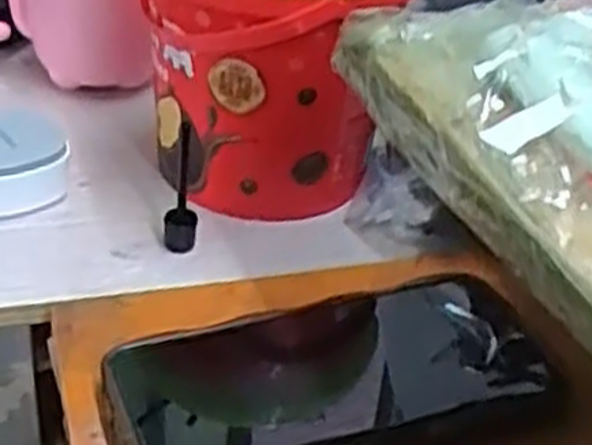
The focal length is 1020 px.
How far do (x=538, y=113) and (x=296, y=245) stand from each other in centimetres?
20.3

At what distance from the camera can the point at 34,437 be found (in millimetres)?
1297

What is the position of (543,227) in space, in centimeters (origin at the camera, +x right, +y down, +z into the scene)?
(6.3, 0.1, 26.4)

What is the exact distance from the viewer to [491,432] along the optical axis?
383mm

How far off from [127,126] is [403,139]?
0.882ft

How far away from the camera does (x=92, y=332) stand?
1.324 ft

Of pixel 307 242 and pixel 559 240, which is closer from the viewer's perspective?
pixel 559 240

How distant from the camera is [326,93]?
0.446 metres

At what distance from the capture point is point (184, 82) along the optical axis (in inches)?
18.02

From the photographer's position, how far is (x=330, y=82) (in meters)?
0.442

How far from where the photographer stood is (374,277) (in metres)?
0.445

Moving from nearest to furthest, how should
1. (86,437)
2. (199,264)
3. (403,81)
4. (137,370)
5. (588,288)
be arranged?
(588,288) < (403,81) < (86,437) < (199,264) < (137,370)

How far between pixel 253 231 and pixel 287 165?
3.6 centimetres

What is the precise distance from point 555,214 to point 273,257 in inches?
8.48

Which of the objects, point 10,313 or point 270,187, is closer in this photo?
point 10,313

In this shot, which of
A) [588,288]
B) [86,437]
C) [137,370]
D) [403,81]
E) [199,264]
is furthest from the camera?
[137,370]

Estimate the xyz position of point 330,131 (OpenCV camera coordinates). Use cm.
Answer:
(1.6, -4.1, 46.2)

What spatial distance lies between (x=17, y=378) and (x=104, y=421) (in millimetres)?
1027

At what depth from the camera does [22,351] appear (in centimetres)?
135.7

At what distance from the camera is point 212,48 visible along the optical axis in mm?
434

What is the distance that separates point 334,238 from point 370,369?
11.0 cm

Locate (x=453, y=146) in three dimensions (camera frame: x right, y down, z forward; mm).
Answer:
(46, -22, 298)
